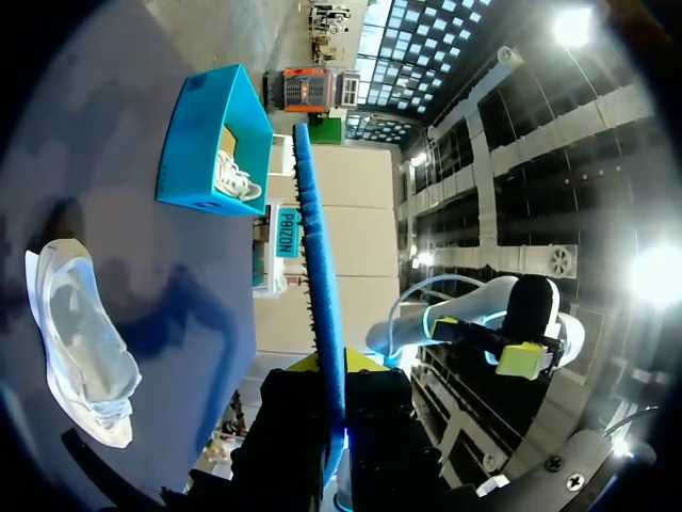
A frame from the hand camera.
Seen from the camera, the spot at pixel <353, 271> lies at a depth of 2.3 metres.
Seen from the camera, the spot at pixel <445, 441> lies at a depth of 4.4 metres.
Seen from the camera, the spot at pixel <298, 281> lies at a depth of 2.1 metres.
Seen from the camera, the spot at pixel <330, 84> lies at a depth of 2.7 metres.
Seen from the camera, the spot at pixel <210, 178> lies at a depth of 0.3 metres.
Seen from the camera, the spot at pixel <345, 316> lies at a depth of 2.2 metres.
